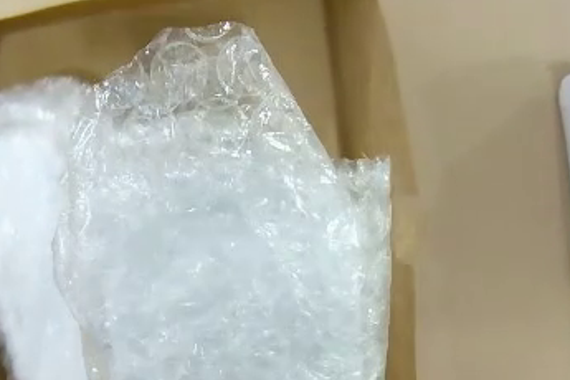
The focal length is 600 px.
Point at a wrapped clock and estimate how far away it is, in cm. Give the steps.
Pixel: (228, 319)
Edge pixels: (80, 323), (385, 323)
Size in the image = 385 - 80 = 305 px
Real size ≈ 5.7 cm
Depth = focal length · real size / size in the image = 600 · 5.7 / 305 = 11.2 cm
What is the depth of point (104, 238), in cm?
10.0
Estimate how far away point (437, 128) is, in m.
0.316
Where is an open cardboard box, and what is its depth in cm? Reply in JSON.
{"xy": [369, 124], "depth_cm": 26.0}
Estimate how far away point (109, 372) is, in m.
0.105
